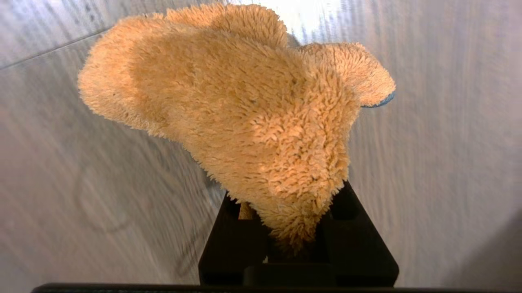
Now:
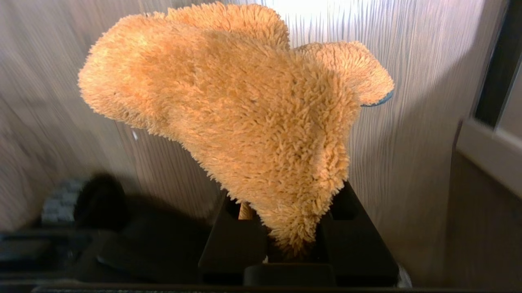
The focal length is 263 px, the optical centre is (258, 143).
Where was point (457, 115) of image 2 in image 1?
out of view
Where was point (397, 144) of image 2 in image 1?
[459, 276]
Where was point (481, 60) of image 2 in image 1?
out of view
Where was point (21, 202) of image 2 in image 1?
out of view
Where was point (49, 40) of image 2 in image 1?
out of view
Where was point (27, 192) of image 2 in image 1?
out of view
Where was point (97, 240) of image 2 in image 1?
out of view
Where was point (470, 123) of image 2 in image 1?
out of view
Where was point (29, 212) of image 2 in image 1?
out of view
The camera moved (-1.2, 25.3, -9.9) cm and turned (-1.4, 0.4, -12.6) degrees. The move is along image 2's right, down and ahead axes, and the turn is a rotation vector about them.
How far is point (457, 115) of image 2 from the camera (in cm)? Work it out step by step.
In image 1: out of view, so can't triangulate
Depth ≈ 45.8 cm
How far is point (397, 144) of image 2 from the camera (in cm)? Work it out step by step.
In image 1: (459, 276)
Lens distortion: too large to triangulate
Depth ≈ 48.8 cm
